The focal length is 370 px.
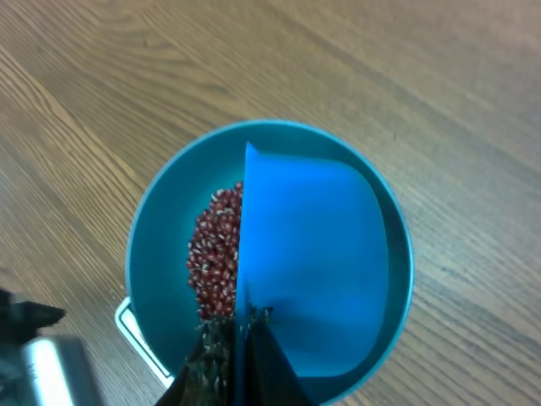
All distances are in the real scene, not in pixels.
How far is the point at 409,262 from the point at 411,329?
117mm

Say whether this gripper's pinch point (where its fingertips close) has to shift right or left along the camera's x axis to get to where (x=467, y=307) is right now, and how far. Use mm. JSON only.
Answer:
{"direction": "right", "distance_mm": 152}

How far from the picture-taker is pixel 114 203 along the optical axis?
0.347m

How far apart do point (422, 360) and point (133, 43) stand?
39.6 centimetres

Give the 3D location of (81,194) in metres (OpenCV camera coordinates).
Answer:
(-0.191, -0.008, 0.356)

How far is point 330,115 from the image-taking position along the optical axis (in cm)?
32.3

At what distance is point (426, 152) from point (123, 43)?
0.319 metres

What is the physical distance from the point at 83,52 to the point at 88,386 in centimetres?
36.5

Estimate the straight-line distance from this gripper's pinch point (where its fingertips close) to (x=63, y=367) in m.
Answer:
0.084

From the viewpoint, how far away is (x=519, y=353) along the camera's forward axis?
0.270 metres

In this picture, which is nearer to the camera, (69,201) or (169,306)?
(169,306)

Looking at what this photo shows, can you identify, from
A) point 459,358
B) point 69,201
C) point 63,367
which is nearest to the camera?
point 63,367

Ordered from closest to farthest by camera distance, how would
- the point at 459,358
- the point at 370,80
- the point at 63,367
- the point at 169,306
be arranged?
the point at 63,367, the point at 169,306, the point at 459,358, the point at 370,80

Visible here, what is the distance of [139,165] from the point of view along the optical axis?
1.144ft

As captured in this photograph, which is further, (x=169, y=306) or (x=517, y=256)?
(x=517, y=256)

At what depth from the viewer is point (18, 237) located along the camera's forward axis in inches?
14.21

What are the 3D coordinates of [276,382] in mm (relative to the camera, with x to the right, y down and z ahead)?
(1, 30, 61)

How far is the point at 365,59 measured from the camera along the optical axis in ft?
1.071

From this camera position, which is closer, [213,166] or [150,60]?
[213,166]

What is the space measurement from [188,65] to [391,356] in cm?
31.5

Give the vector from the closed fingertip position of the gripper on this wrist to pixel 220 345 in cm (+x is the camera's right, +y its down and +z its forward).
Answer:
(-0.4, -0.5, -2.1)

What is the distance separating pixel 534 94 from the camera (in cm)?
29.7

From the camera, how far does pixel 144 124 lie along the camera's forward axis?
35.5 centimetres

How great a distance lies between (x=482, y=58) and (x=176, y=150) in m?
0.275

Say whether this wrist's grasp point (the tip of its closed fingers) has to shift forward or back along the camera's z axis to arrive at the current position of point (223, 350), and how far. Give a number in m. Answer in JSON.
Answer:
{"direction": "back", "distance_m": 0.022}

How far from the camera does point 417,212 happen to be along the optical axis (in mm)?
297

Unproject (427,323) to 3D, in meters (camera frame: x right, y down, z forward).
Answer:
(0.118, 0.091, 0.283)
